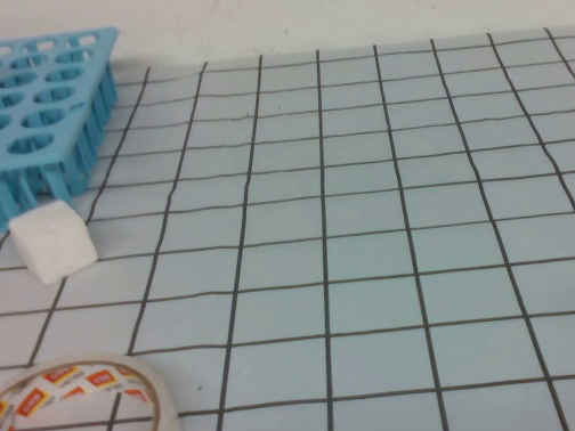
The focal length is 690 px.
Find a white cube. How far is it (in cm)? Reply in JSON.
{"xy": [51, 238], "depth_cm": 33.3}
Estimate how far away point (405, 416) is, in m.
0.269
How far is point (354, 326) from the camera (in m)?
0.306
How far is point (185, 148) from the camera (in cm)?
42.9
